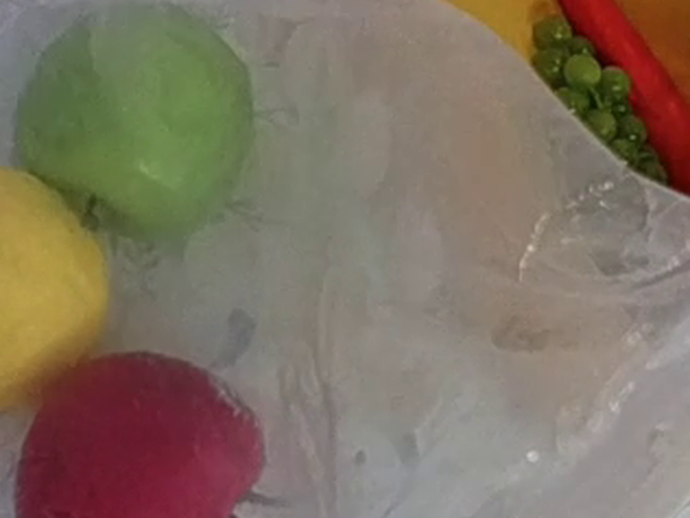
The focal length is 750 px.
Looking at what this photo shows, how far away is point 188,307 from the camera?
232 mm

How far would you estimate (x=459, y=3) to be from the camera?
34.8 centimetres

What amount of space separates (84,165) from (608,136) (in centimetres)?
24.5

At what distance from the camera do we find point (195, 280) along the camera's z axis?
23.3 centimetres

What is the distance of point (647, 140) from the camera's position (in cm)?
36.8

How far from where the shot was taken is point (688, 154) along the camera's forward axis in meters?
0.373

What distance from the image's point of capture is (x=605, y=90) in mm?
354

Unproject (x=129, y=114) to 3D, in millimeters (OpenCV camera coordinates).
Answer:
(-61, -42, 206)

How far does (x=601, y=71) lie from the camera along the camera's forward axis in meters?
0.356

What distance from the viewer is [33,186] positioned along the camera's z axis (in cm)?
20.0

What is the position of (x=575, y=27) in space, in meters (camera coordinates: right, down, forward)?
(0.122, -0.126, 0.374)

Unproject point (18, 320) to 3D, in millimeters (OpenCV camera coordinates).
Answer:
(-88, 15, 187)

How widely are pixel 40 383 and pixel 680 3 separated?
13.67 inches

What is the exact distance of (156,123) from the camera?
207 millimetres
